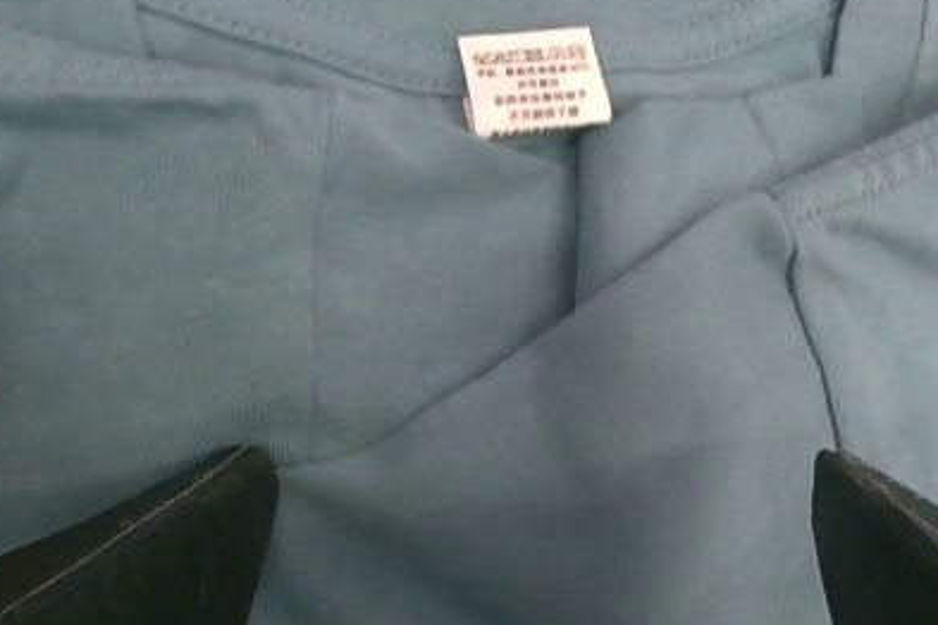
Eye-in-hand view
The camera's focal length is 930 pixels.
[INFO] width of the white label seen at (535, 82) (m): 0.025
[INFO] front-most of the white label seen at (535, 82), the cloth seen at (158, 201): cloth
